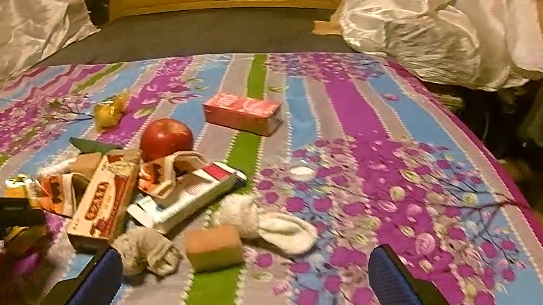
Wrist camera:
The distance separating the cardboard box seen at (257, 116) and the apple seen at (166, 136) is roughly 0.161 m.
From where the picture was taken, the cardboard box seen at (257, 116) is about 0.513 m away.
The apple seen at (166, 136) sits 0.427 m from the camera.
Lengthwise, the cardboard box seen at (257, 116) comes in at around 0.140 m.
